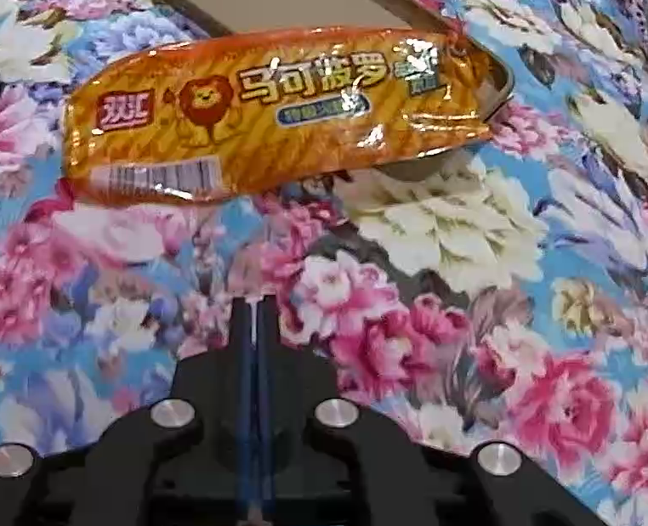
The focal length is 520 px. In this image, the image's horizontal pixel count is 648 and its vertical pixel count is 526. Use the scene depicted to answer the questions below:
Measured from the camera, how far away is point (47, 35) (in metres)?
0.179

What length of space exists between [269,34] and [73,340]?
0.404 ft

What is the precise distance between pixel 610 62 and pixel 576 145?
6.4 centimetres

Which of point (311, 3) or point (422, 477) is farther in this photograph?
point (311, 3)

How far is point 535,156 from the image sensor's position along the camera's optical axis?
0.588 feet

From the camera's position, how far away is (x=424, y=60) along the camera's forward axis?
17.3cm

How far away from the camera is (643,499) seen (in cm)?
11.8

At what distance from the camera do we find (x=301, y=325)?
14.0cm

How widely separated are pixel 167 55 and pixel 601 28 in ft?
0.711

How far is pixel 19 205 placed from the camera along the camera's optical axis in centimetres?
14.3

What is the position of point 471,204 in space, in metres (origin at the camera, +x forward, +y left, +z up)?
(0.166, -0.048, 0.018)

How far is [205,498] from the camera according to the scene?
0.070 meters

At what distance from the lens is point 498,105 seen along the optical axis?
0.612ft

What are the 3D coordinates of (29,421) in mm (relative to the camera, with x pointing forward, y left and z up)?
(113, 72, -43)

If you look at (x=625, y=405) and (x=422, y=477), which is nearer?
(x=422, y=477)

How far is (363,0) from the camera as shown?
205 millimetres

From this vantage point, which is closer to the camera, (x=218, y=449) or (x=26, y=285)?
(x=218, y=449)

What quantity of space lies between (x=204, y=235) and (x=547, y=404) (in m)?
0.109

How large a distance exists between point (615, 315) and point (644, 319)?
1.2cm

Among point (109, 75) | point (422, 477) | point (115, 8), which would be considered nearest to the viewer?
point (422, 477)

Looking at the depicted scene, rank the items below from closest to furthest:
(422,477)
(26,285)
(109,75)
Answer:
1. (422,477)
2. (26,285)
3. (109,75)

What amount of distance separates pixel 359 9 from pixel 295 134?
3.20 inches

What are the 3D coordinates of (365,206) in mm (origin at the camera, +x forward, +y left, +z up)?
(162, -13, 17)
